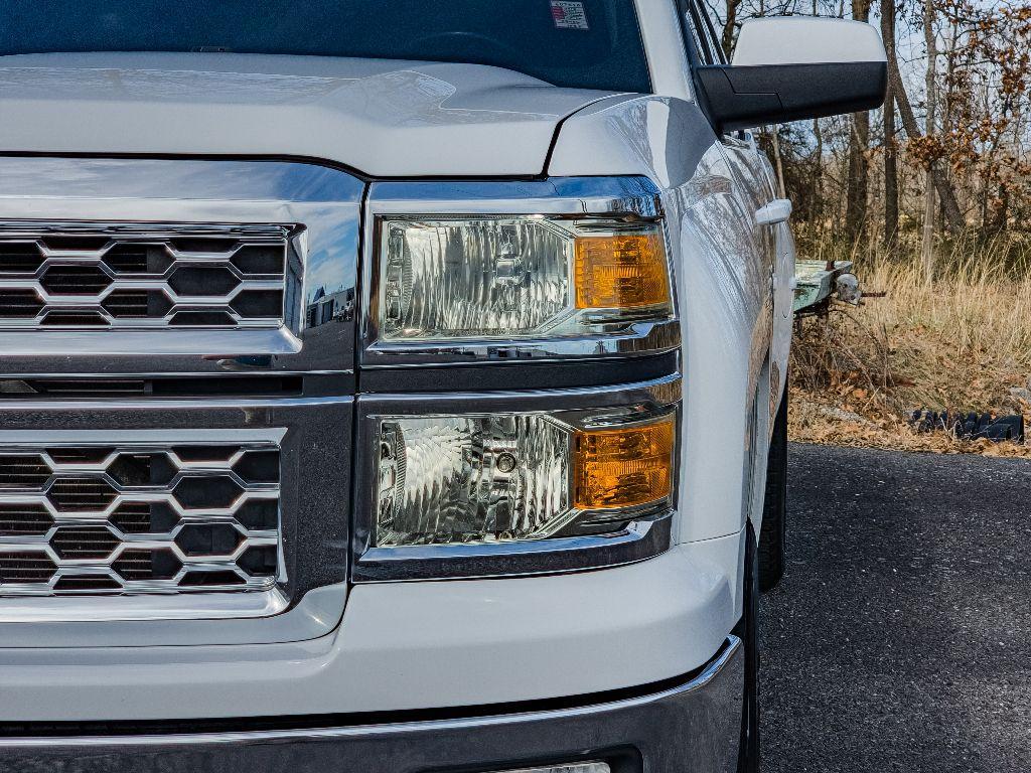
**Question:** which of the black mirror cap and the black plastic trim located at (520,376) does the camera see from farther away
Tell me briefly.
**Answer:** It's the black mirror cap.

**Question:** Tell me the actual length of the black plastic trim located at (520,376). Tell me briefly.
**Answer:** About 0.36 m, I think.

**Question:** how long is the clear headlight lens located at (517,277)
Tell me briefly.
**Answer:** About 0.33 m.

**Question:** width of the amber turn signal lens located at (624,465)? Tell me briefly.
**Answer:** I'd say 0.12 m.

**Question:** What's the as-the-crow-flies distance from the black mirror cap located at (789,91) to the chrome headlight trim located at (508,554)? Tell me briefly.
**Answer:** Straight line: 1.03 m.

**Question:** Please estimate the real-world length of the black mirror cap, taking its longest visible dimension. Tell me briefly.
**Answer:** close to 0.28 m

